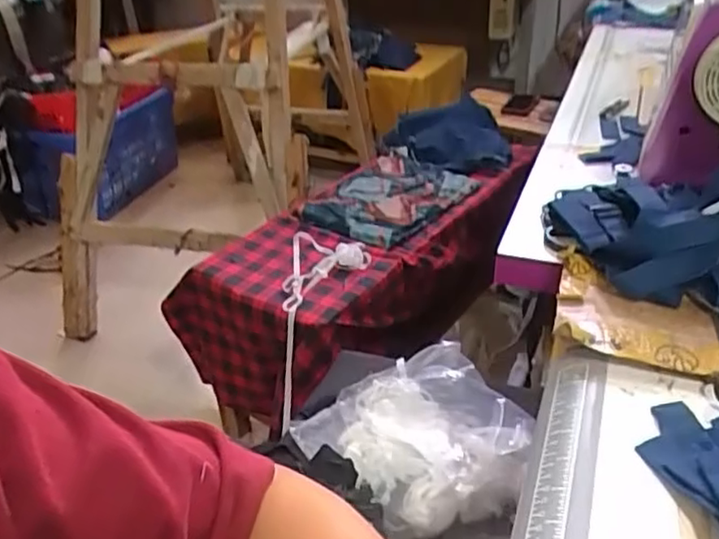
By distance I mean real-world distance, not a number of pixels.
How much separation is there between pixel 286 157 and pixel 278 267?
376 mm

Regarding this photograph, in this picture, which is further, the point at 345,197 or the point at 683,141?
the point at 345,197

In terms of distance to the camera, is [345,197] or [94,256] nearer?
[345,197]

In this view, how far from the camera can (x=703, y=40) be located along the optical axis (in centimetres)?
61.2

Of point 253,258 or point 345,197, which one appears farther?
point 345,197

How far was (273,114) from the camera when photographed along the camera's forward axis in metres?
1.42

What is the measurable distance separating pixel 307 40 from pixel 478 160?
908mm

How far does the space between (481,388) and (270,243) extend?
25.06 inches

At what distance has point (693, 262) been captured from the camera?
0.54 m

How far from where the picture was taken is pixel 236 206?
2.46 m

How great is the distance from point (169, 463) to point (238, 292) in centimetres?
86.4

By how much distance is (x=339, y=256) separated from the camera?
1206 millimetres

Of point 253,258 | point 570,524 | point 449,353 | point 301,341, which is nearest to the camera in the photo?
point 570,524

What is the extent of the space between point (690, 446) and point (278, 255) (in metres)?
0.93

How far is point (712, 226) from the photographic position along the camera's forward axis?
547 millimetres

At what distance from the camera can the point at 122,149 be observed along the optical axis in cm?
243.3

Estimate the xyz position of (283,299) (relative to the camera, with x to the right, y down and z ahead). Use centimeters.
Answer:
(-13.4, 5.2, 112.0)

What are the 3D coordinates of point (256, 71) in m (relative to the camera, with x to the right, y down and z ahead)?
(-0.234, -0.450, 1.451)

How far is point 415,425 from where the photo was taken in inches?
30.32

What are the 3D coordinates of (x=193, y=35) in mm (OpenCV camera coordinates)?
(-576, -814, 2223)

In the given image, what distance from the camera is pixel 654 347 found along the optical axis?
0.49 meters

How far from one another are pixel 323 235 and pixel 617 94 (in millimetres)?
622

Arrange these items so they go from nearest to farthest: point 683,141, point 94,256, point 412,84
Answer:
1. point 683,141
2. point 94,256
3. point 412,84
